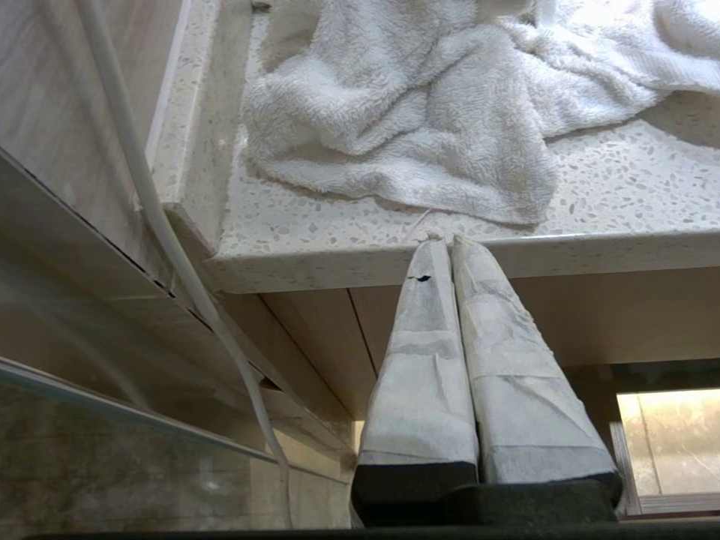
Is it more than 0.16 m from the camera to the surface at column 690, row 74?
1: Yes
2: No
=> 1
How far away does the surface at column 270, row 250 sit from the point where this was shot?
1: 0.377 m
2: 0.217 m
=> 2
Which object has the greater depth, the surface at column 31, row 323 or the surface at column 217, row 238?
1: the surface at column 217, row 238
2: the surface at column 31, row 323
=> 1
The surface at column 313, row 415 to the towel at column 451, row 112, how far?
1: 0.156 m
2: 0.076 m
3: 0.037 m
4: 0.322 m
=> 4
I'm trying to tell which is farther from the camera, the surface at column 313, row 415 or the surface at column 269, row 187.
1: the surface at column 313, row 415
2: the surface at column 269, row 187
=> 1
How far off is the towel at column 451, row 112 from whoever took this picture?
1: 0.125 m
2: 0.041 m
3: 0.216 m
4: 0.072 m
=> 3
